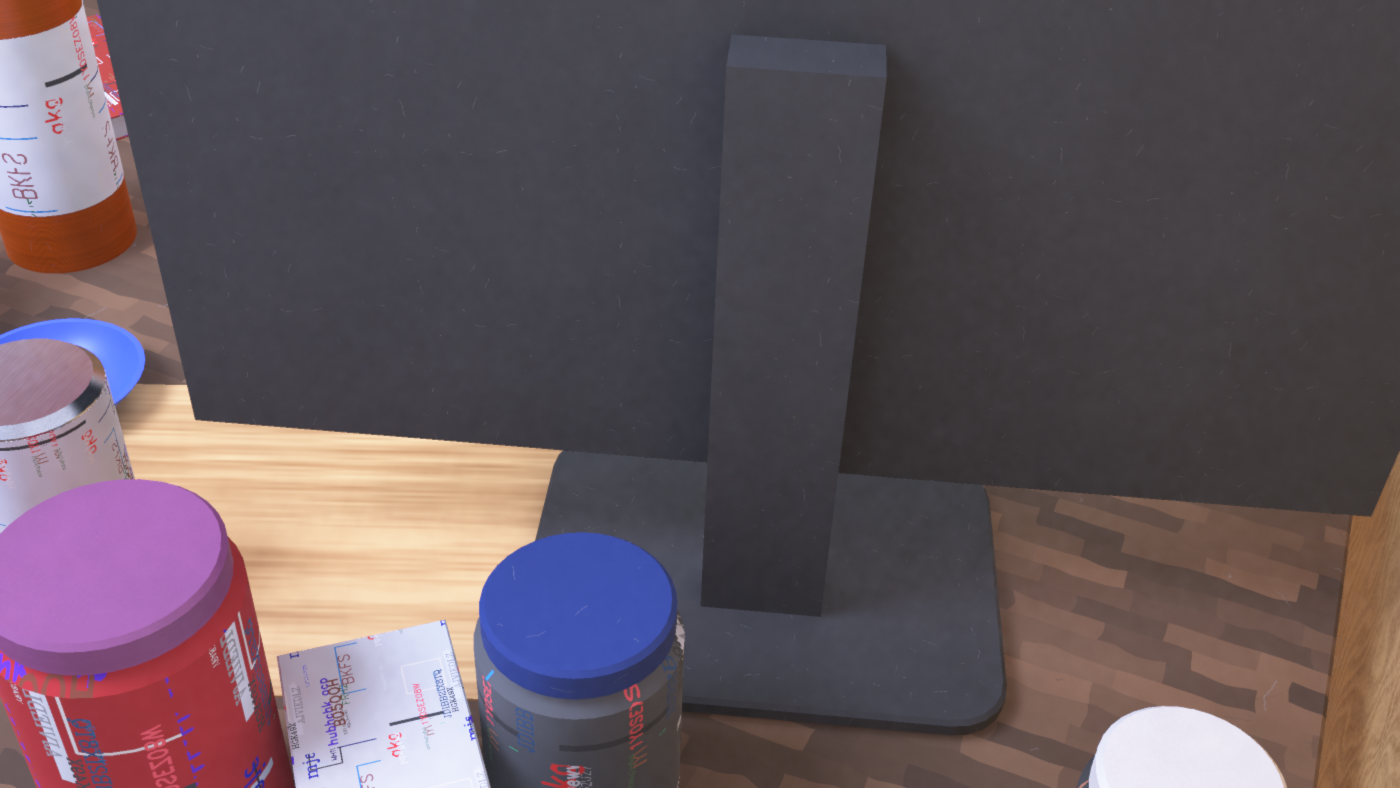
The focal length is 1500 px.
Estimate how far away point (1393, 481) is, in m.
0.831
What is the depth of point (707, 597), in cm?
68.0
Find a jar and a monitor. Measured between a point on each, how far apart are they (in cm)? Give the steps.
Jar: at (580, 667), depth: about 51.8 cm
Monitor: at (1009, 301), depth: about 59.7 cm
Gap in the image plane: about 21.1 cm
Depth gap = 59.7 - 51.8 = 7.9 cm
Straight-line distance = sqrt(gap in the image plane^2 + depth gap^2) = sqrt(21.1^2 + 7.9^2) = 22.5 cm
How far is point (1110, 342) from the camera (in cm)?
60.5
